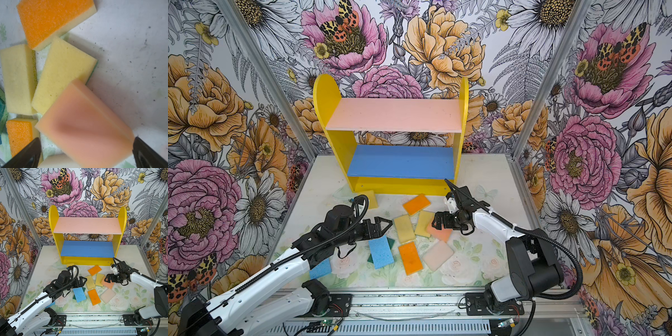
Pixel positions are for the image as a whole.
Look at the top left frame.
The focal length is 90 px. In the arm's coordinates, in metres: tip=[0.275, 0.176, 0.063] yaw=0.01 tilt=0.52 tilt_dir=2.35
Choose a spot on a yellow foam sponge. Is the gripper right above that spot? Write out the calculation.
Yellow foam sponge: at (62, 72)
Where the gripper would land: (89, 137)
Error right in the image ~ -0.047 m
Error up in the image ~ 0.067 m
Image right, in the arm's axes = (cos(yaw), sin(yaw)) = (cos(0.01), sin(0.01)) = (1.000, 0.010)
Image up, in the arm's axes = (-sin(yaw), cos(yaw)) = (-0.010, 1.000)
Move = error right * image right + error up * image up = -0.047 * (1.000, 0.010) + 0.067 * (-0.010, 1.000) = (-0.048, 0.067) m
New position = tip + move = (0.275, 0.176) + (-0.048, 0.067) = (0.227, 0.243) m
Length of the move = sqrt((-0.048)**2 + 0.067**2) = 0.082 m
Lined up (within 0.02 m)? 0.082 >= 0.02, so no
